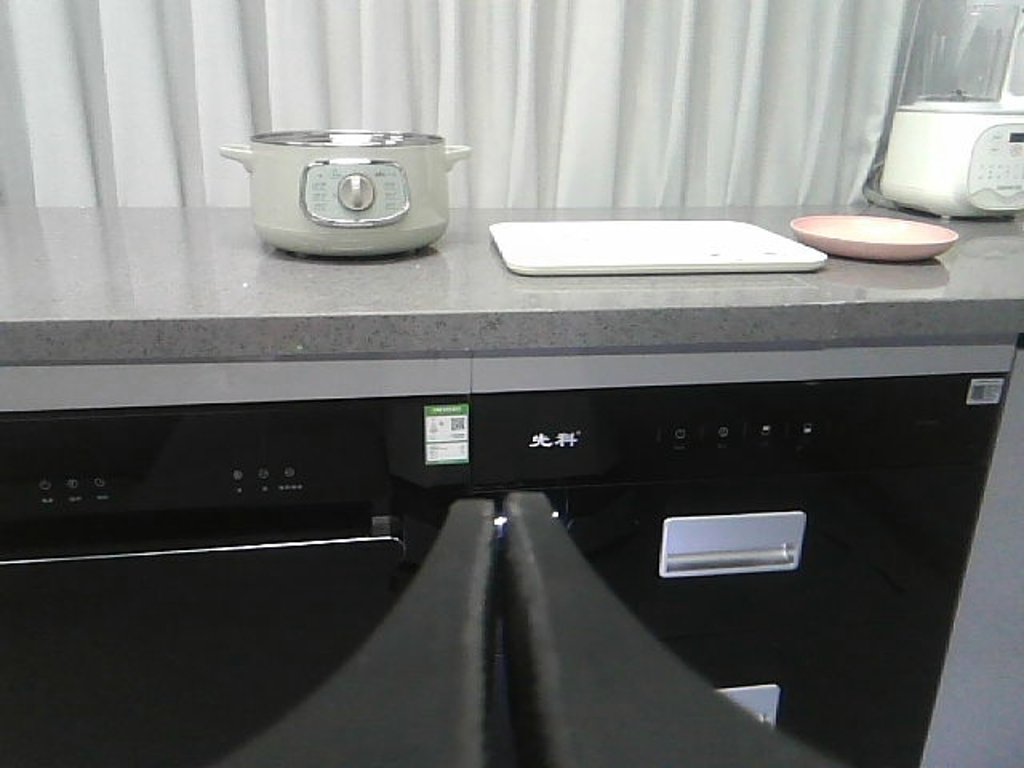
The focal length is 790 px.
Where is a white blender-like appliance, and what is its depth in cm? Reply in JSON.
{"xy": [954, 152], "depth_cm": 122.6}
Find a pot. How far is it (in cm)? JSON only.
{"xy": [332, 192], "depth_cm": 87.5}
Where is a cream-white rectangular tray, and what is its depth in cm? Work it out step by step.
Position in the image: (532, 247)
Edges: (498, 248), (808, 248)
Apparent size = 808 - 498 = 310 px
True size ≈ 37.5 cm
Depth = focal length · true size / apparent size = 790 · 37.5 / 310 = 95.6 cm
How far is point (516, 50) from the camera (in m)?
1.27
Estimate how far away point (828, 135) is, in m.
1.38
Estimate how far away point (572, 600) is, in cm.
8.6
